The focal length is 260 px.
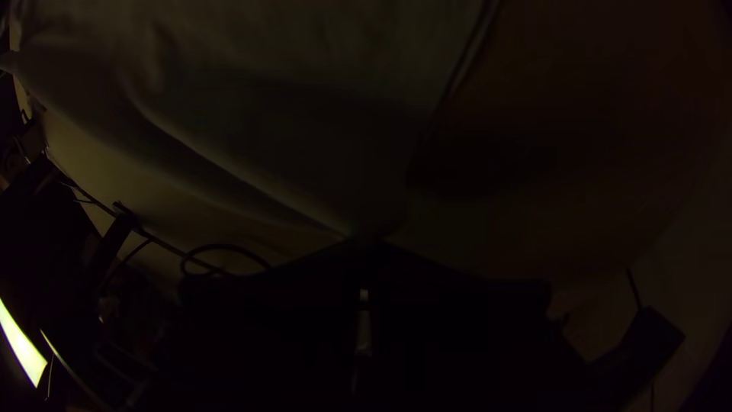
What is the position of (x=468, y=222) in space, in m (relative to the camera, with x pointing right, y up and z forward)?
(0.062, -0.029, 0.147)

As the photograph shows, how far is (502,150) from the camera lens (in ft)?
0.367

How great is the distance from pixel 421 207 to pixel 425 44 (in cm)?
8.5

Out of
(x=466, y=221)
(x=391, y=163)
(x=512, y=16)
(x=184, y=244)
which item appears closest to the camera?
(x=512, y=16)

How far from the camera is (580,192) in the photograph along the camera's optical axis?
119 millimetres

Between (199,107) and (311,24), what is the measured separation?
71 millimetres

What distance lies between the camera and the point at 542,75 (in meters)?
0.084

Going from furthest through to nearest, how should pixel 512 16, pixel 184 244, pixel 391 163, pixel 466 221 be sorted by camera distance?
pixel 184 244, pixel 466 221, pixel 391 163, pixel 512 16

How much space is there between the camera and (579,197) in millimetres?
121

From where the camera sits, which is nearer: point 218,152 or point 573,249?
point 218,152

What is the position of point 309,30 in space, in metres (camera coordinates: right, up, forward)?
(-0.019, 0.049, 0.079)

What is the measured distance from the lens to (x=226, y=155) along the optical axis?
0.385ft

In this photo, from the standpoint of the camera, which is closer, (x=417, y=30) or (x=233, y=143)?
(x=417, y=30)

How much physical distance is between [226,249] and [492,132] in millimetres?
195

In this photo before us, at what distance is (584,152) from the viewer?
102mm

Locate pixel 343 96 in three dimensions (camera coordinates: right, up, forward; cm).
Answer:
(-0.8, 2.9, 9.5)

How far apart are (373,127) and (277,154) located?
4.6cm

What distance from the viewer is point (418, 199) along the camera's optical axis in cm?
13.2

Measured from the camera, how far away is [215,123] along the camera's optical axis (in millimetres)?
110

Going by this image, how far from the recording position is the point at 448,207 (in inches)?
5.55

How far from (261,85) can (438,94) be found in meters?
0.071

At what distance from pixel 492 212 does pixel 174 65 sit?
0.612 feet
